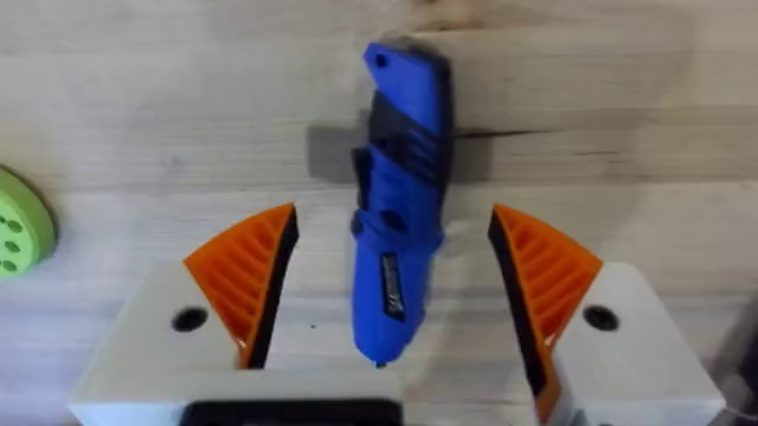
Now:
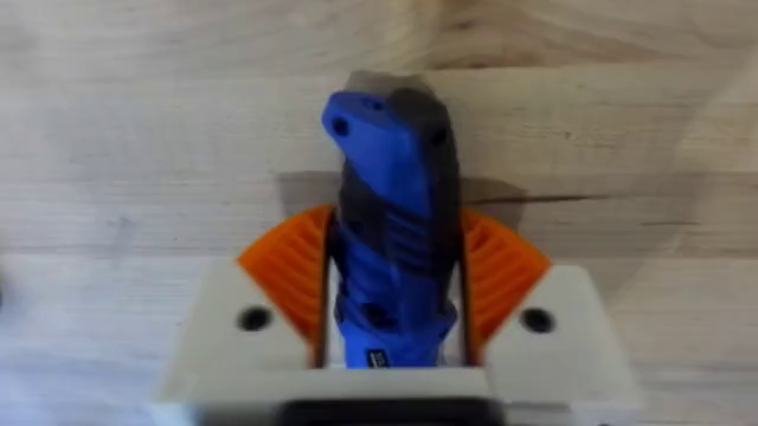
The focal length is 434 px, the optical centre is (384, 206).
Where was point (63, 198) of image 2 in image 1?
[127, 141]
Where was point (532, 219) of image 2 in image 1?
[492, 151]
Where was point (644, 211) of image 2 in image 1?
[574, 142]
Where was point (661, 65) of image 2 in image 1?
[571, 27]
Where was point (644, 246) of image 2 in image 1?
[578, 174]
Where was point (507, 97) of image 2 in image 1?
[466, 52]
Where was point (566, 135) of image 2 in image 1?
[511, 81]
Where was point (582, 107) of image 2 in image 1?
[520, 59]
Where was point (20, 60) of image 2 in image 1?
[115, 28]
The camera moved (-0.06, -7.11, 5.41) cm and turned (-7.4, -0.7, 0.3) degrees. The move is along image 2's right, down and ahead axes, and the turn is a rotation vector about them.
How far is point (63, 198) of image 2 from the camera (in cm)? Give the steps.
Match in image 1: (127, 141)
Lens distortion: small
Without the rotation = (127, 141) rotated by (7.4, 0.7, -0.3) degrees = (127, 84)
Shift in y = 84 - 198 = -114 px
Pixels from centre = 84 - 206 = -122 px
Depth = (focal length · move down - pixels from centre · move ahead) / shift = (434 · (-7.11) - (-122) · 5.41) / (-114) = (-3085.74 - (-660.02)) / (-114) = -2425.72 / (-114) = 21.3 cm
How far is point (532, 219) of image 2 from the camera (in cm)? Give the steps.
Match in image 1: (492, 151)
Lens distortion: small
Without the rotation = (492, 151) rotated by (7.4, 0.7, -0.3) degrees = (500, 92)
Shift in y = 92 - 219 = -127 px
Pixels from centre = 92 - 206 = -114 px
Depth = (focal length · move down - pixels from centre · move ahead) / shift = (434 · (-7.11) - (-114) · 5.41) / (-127) = (-3085.74 - (-616.74)) / (-127) = -2469 / (-127) = 19.4 cm
